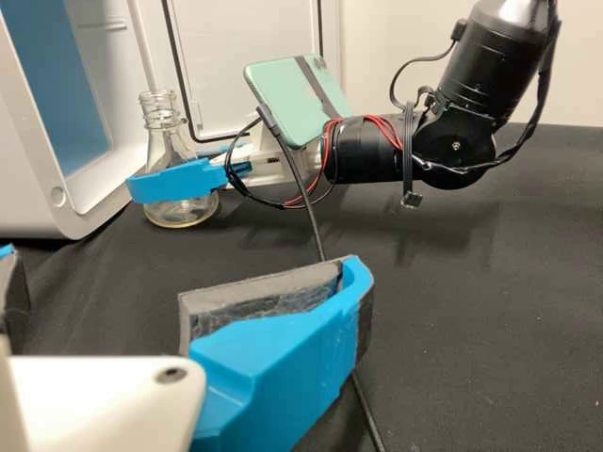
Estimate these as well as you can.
20 in: is the point at 468,357 farther than that from the camera? Answer yes or no.
No
Measure how much further back the flask seen at 161,123 is relative to the point at 82,282.
It's 2.3 in deeper.
At what distance from the camera does the point at 580,222 appear?
Maybe 15.4 in.
i need the depth for the point at 91,259
Its depth is about 15.0 in.
